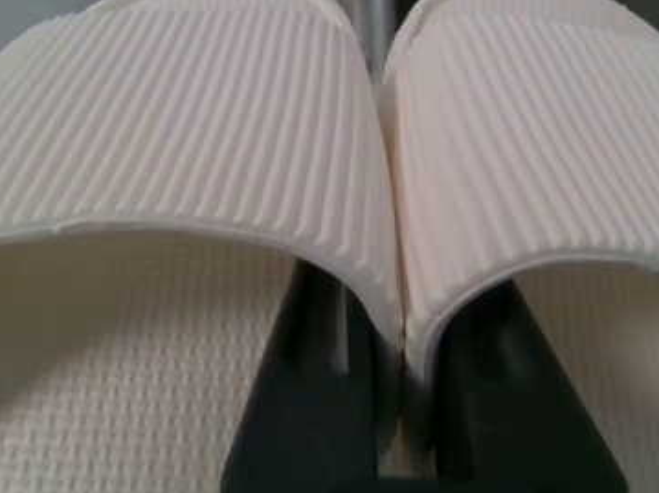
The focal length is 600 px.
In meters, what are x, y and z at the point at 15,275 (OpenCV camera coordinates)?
(-0.066, 0.006, 0.130)

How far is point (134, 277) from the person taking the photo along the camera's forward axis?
135mm

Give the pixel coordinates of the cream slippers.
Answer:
[204, 132]

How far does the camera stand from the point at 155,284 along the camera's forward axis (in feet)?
0.444

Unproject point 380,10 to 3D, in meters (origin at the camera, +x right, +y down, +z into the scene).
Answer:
(0.035, -0.164, 0.410)

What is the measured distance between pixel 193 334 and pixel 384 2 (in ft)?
1.097

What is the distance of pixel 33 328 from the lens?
0.421ft

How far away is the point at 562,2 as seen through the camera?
0.161 m

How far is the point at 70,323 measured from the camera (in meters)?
0.130

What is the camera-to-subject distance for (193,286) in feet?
0.444

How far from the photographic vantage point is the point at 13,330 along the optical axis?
0.128m

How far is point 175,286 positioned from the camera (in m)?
0.135
